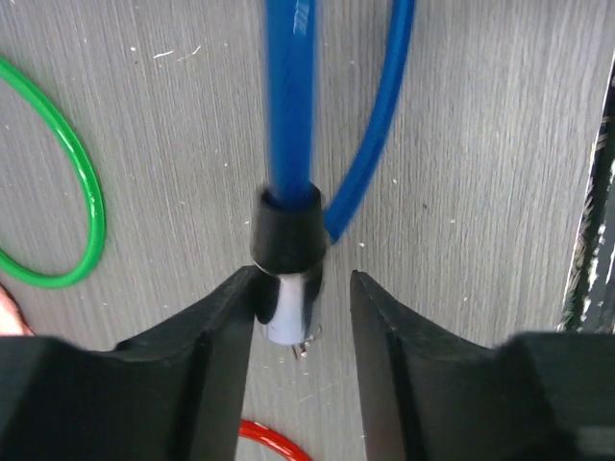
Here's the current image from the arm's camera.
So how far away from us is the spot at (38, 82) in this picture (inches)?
11.7
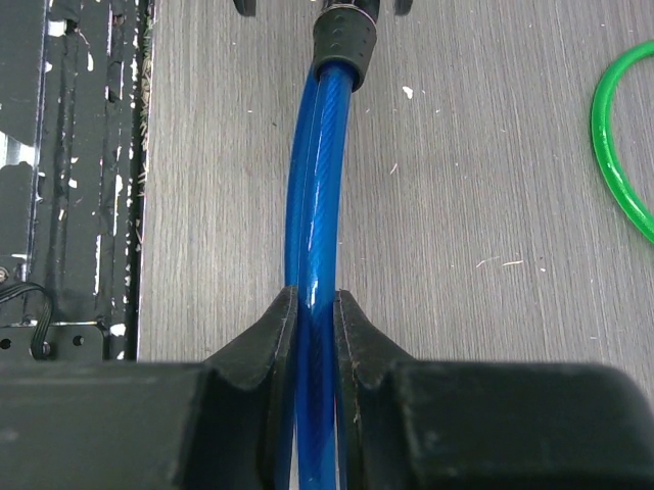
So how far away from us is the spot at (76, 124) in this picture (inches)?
10.7
